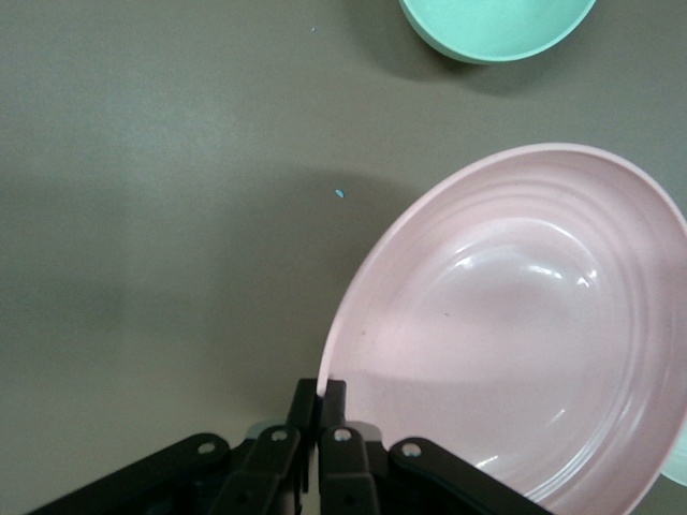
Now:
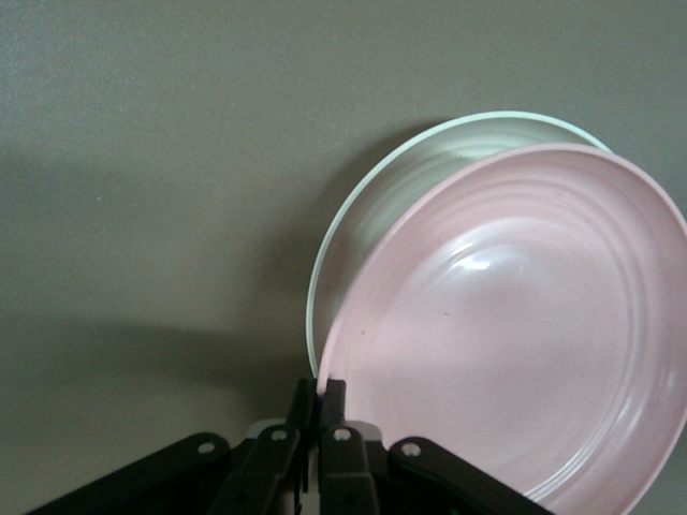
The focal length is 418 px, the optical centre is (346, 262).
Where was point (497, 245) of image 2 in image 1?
moved
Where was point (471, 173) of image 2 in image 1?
moved
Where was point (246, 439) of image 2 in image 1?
on the gripper
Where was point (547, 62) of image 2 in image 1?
out of view
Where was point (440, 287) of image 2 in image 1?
moved
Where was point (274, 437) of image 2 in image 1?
on the gripper
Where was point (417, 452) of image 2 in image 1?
on the gripper
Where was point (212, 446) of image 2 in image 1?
on the gripper
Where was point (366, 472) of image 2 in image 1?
on the gripper
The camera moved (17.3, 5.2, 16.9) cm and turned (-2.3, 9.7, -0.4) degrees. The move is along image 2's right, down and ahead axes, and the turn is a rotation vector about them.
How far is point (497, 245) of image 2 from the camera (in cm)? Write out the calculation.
Match in image 1: it moved, so can't triangulate
Depth ≈ 17.8 cm
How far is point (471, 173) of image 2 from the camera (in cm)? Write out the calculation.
Match in image 1: it moved, so can't triangulate
Depth ≈ 15.3 cm
